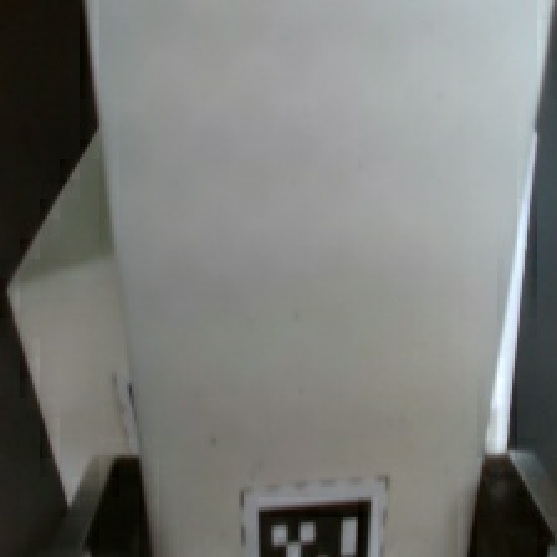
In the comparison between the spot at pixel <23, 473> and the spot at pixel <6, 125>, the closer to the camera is the spot at pixel <6, 125>.
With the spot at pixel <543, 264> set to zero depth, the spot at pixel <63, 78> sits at -60 mm.
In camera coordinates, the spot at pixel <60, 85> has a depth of 204 mm.
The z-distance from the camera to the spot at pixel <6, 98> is 202 mm.
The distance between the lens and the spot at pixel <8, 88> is 201 mm.
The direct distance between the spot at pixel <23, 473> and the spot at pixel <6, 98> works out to 132 mm.
